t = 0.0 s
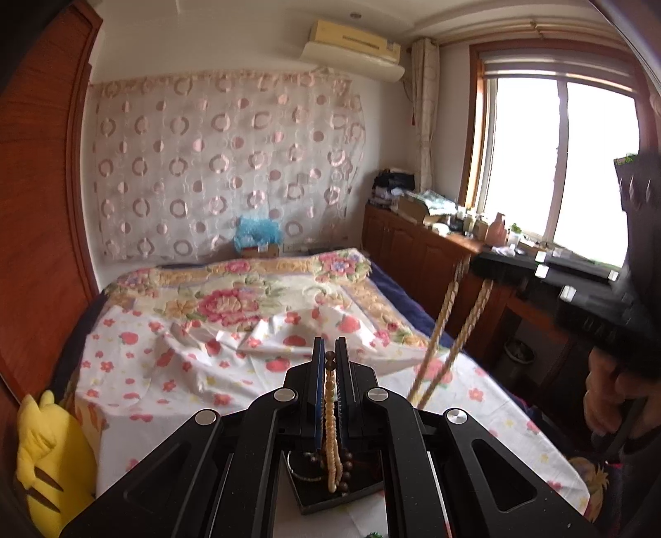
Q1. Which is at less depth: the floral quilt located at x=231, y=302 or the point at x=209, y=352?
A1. the point at x=209, y=352

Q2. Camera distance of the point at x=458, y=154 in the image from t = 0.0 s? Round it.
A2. 1.7 m

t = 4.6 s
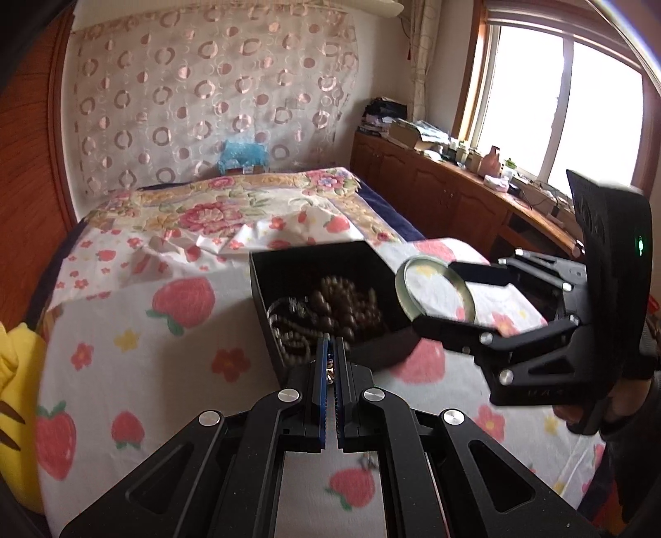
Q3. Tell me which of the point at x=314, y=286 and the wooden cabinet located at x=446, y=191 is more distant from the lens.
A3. the wooden cabinet located at x=446, y=191

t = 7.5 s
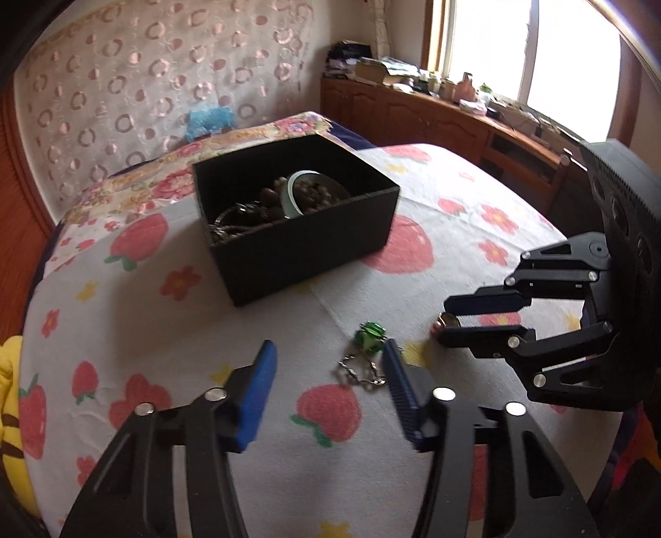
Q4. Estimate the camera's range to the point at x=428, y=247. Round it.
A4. 0.2 m

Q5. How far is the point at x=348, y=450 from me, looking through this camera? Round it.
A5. 0.1 m

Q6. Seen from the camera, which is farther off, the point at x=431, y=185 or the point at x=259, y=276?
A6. the point at x=431, y=185

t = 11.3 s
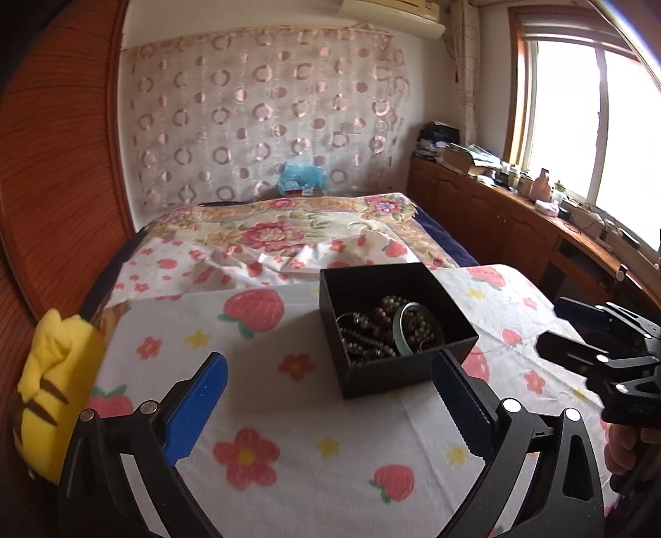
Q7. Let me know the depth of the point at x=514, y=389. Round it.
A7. 0.2 m

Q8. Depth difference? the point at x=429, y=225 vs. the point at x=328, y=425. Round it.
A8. 1.0 m

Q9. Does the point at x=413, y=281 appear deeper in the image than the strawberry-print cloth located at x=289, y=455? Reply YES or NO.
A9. YES

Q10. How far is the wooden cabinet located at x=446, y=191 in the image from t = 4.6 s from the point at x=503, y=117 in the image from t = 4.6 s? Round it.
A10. 0.9 m

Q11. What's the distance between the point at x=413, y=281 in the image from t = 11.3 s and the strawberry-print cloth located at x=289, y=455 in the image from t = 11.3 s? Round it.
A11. 0.2 m

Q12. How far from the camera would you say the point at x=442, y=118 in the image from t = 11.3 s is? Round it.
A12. 1.8 m

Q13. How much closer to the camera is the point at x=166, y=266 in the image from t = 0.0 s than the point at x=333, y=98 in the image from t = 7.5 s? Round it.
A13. 0.5 m

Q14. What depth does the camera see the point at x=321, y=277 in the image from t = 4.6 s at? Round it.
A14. 0.3 m

